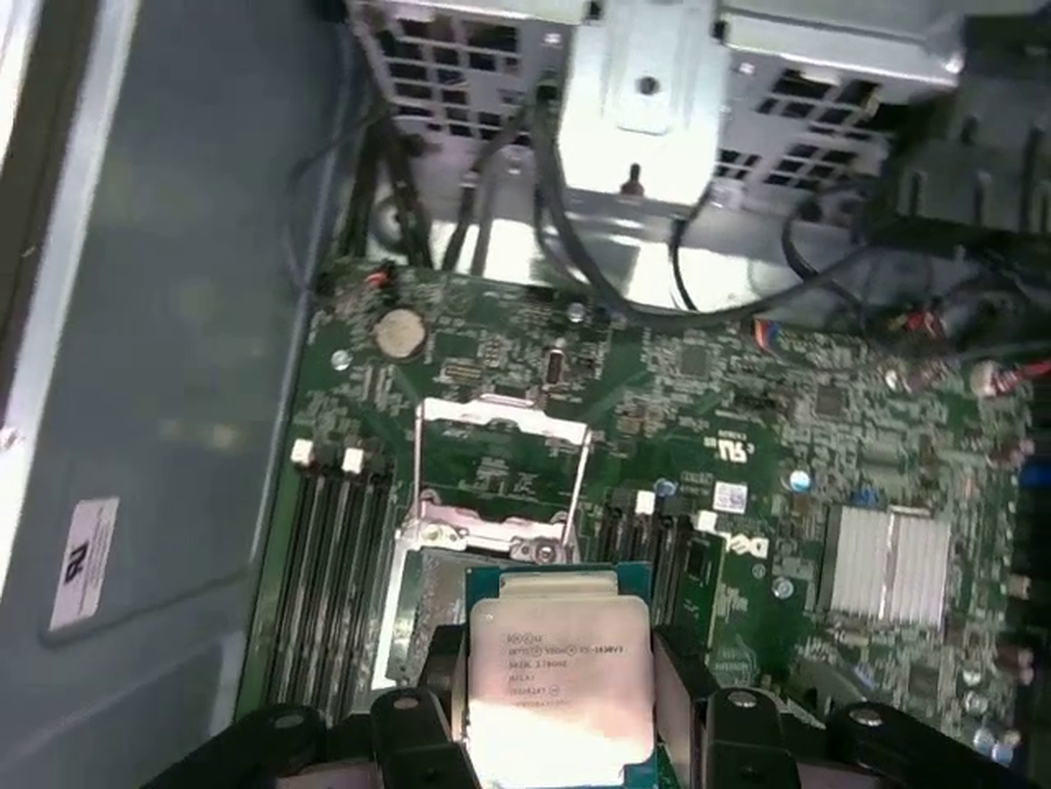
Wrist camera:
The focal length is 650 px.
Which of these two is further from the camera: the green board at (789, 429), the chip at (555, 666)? The green board.
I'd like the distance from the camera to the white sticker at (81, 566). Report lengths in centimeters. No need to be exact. 16 cm.
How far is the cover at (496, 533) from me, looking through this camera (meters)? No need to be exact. 0.26 m.
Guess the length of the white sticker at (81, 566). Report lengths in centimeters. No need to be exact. 3 cm.
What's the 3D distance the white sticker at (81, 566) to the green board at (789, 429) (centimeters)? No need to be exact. 25 cm.
